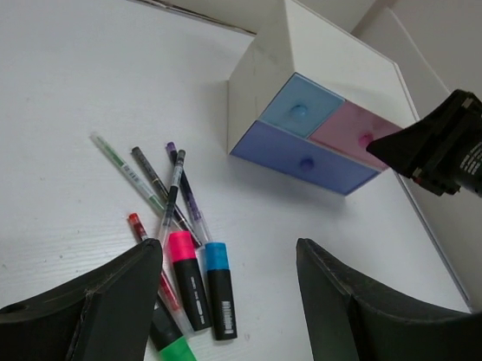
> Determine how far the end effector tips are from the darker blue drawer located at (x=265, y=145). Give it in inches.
Around 13.5 inches
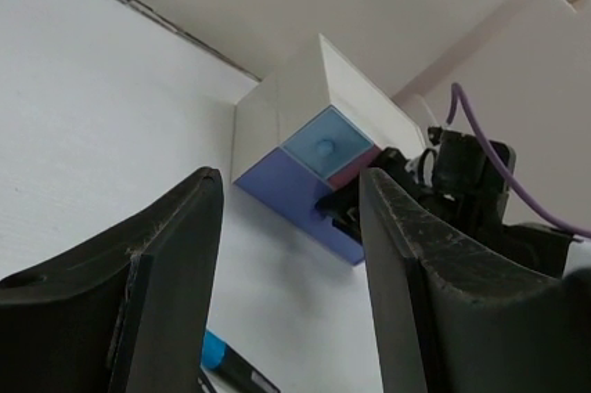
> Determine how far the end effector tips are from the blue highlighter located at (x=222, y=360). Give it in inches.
Around 13.8 inches
